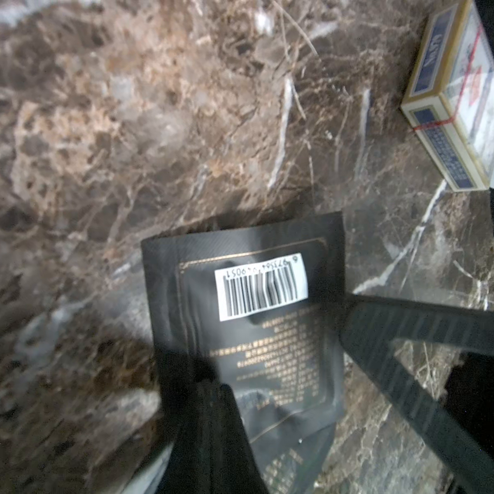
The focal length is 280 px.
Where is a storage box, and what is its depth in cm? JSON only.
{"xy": [454, 105], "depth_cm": 14.3}
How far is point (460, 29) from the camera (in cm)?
14.0
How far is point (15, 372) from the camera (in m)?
0.070
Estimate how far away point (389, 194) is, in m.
0.152
